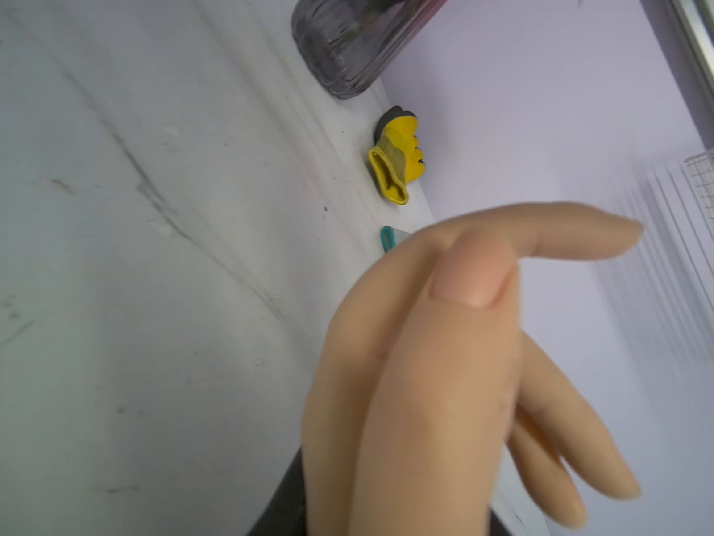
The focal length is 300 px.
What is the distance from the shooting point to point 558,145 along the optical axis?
43.3cm

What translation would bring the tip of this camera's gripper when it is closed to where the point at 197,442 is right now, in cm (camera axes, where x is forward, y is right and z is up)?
(3.1, -7.1, -1.7)

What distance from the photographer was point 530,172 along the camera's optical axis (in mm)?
456

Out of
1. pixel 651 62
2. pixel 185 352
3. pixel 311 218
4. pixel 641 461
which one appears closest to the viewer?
pixel 185 352

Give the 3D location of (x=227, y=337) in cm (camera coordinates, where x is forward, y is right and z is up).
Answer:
(15.1, -6.3, -3.2)

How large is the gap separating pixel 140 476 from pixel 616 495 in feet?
0.517

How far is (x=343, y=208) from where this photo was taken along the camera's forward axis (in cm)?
27.9

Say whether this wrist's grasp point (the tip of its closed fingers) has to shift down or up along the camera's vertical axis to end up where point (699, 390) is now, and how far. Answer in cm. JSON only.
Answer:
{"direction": "down", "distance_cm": 10.7}

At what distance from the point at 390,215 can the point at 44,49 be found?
11.53 inches

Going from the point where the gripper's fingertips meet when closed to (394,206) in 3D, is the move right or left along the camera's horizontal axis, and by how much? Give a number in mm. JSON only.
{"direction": "right", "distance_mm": 43}

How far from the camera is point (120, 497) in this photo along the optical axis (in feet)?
0.345

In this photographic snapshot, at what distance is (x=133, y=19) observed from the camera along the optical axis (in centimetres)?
16.4

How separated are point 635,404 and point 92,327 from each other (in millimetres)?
616

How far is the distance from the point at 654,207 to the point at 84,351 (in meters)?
0.584

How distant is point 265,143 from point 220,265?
0.102 m

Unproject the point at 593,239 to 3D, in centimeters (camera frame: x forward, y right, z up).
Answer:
(7.7, 6.4, 0.7)

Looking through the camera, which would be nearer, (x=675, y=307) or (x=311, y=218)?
(x=311, y=218)

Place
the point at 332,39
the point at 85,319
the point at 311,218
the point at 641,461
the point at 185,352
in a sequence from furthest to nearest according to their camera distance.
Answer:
the point at 641,461 → the point at 332,39 → the point at 311,218 → the point at 185,352 → the point at 85,319

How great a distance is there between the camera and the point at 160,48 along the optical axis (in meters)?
0.172

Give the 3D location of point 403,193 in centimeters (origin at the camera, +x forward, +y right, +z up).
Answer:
(36.4, 5.8, 8.6)

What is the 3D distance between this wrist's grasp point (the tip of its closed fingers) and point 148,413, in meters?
0.087

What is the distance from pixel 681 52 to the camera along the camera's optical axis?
0.352 m

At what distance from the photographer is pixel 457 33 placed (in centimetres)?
48.8

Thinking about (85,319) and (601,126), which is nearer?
(85,319)

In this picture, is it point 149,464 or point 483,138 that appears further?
point 483,138

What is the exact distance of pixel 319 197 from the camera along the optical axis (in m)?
0.253

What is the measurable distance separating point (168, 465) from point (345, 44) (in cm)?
34.2
